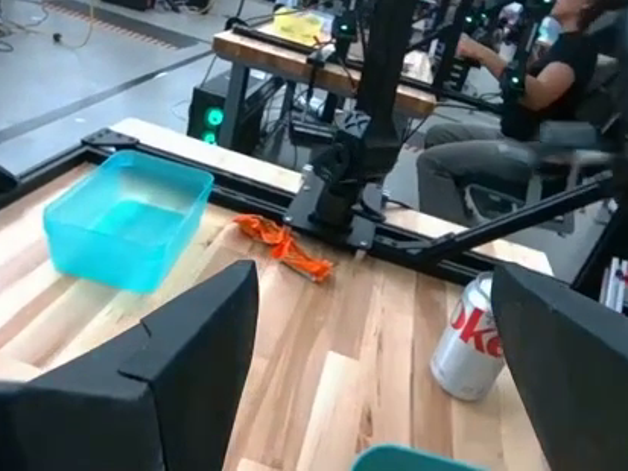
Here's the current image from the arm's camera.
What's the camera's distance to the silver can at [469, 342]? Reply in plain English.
Approximately 0.470 metres.
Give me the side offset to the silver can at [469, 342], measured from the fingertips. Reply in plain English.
For the silver can at [469, 342]: 0.116 metres right.
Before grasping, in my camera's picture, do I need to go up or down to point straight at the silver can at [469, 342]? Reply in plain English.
It's down.
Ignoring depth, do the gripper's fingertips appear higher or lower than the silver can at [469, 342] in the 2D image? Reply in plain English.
The gripper's fingertips are higher in the 2D image.
